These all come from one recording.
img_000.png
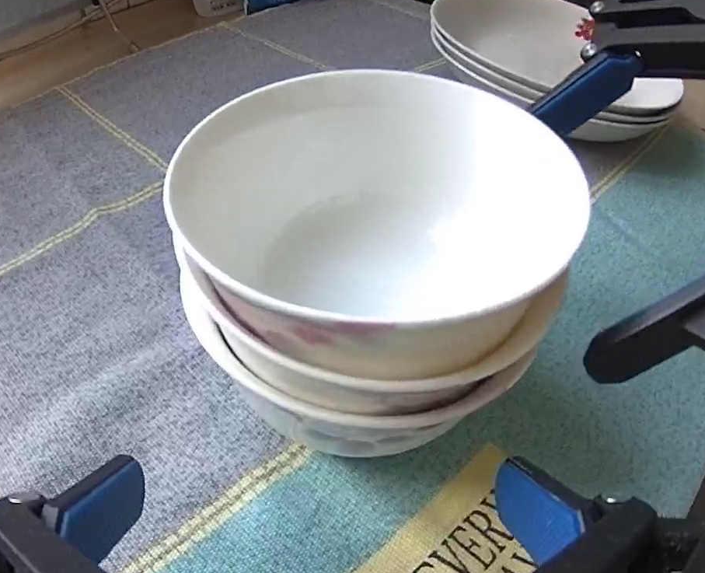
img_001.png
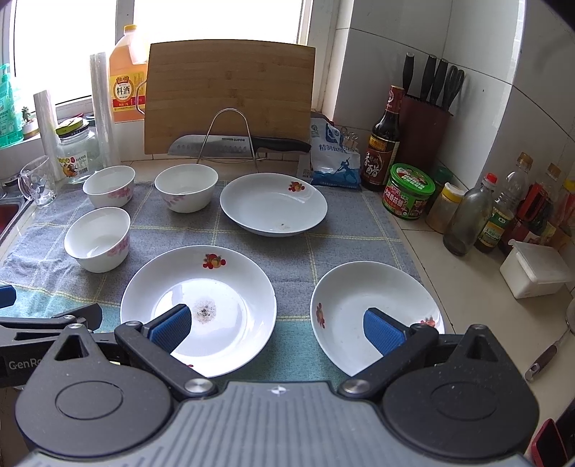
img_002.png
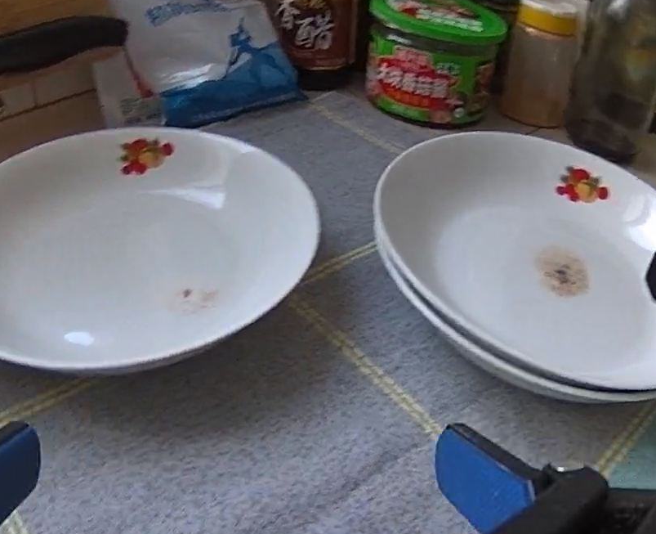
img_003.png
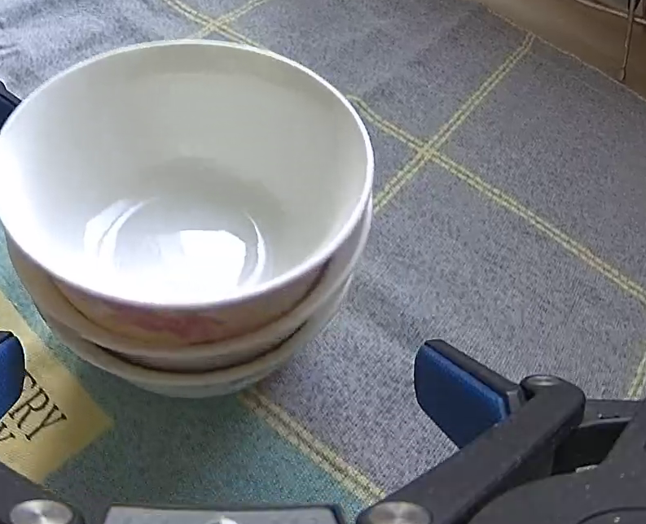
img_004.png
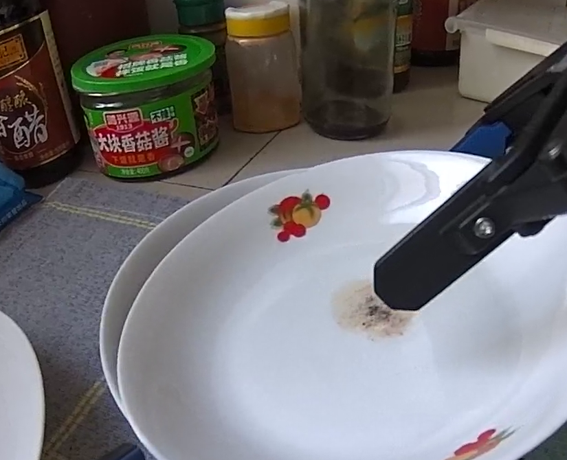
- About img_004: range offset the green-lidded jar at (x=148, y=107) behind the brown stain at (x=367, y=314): 12.6 centimeters
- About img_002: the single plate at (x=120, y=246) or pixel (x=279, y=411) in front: pixel (x=279, y=411)
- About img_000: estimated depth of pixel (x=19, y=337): 20.7 centimeters
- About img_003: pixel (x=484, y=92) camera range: 34.1 centimeters
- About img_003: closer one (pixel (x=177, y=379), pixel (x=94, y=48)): pixel (x=177, y=379)
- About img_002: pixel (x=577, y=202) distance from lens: 32.8 centimeters
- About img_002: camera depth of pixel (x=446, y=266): 28.7 centimeters
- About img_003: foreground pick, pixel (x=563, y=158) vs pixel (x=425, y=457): pixel (x=425, y=457)
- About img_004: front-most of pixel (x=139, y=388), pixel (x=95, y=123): pixel (x=139, y=388)
